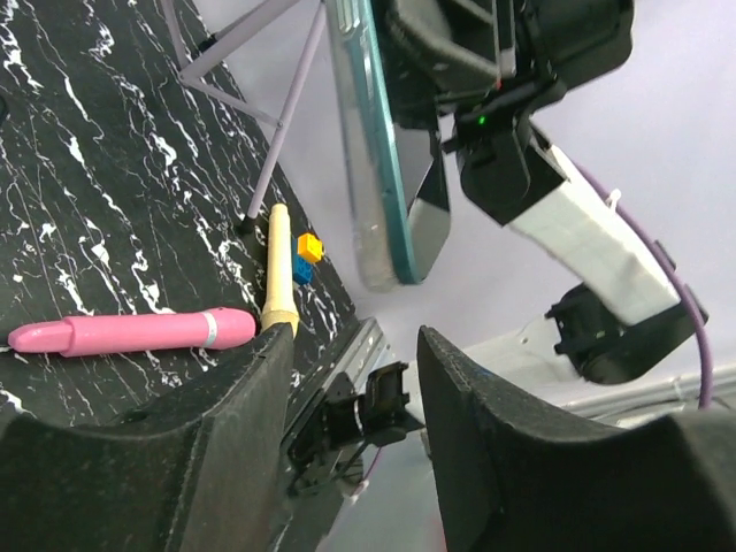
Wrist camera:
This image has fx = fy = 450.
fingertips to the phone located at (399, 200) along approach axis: 2 cm
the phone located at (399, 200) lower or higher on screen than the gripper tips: higher
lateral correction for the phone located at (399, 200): right
